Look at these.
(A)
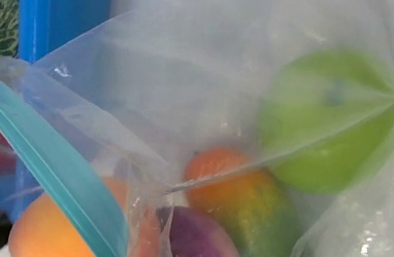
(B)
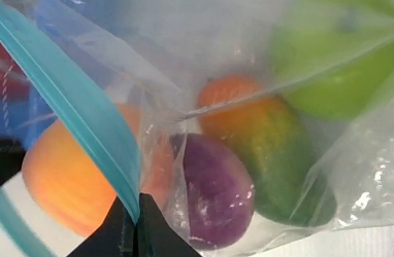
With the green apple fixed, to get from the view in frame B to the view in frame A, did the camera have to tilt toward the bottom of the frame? no
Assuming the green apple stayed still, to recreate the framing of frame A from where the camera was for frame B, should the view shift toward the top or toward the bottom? toward the top
